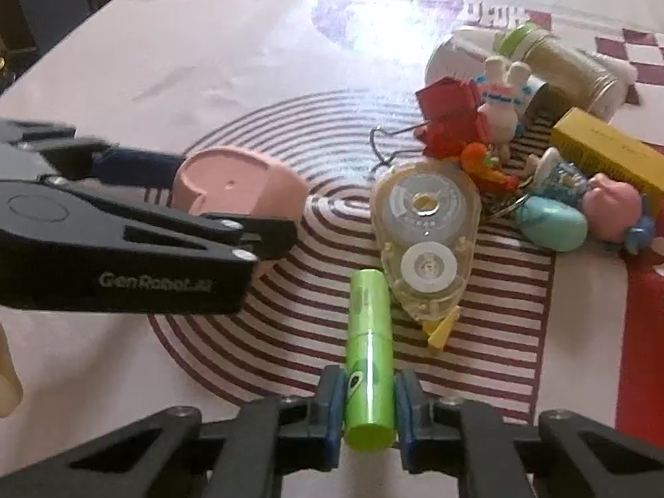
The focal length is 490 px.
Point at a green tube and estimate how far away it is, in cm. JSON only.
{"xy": [367, 342], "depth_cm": 13.8}
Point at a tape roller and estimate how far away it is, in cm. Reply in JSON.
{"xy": [425, 236], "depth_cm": 21.4}
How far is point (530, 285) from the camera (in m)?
0.216
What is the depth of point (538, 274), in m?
0.216
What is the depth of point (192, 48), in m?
0.364
